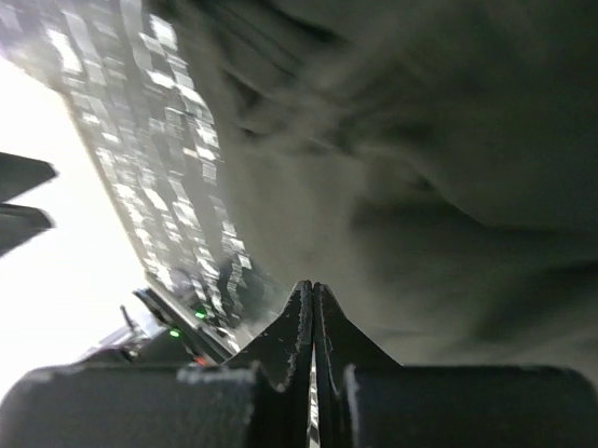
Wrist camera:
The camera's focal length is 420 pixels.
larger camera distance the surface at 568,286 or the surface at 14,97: the surface at 14,97
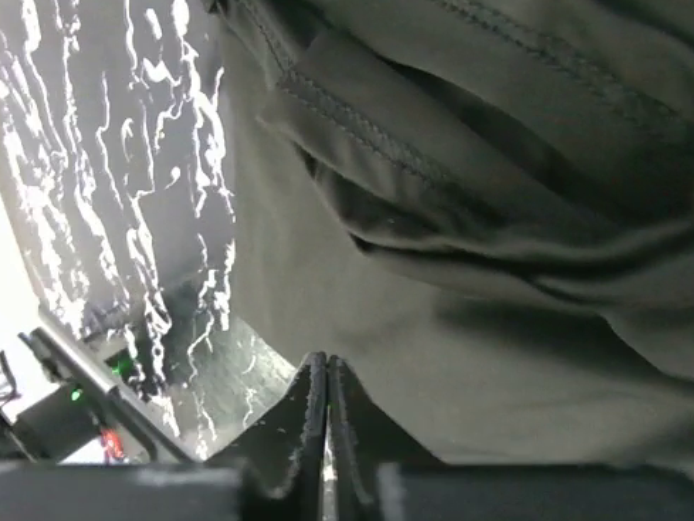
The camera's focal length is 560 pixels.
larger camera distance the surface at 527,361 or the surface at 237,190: the surface at 237,190
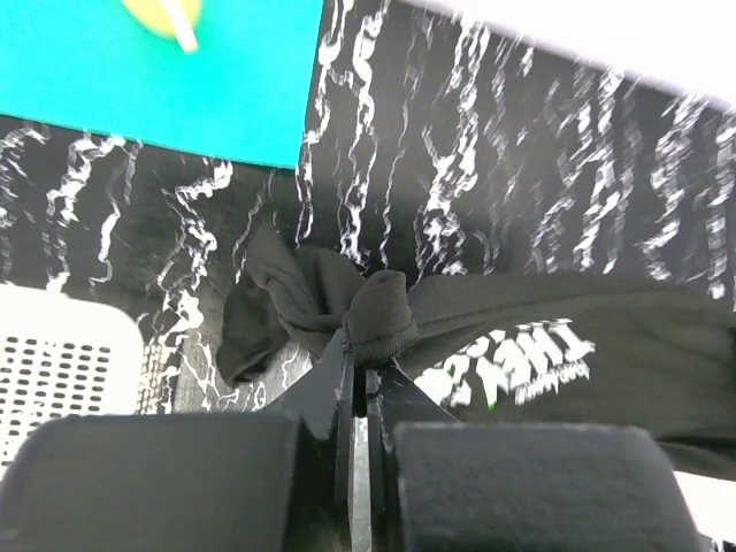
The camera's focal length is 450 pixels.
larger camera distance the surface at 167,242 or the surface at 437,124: the surface at 437,124
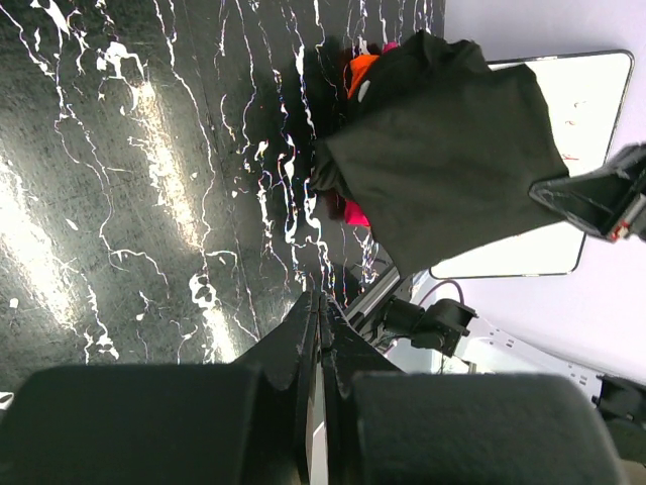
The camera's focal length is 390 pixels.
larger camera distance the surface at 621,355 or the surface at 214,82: the surface at 621,355
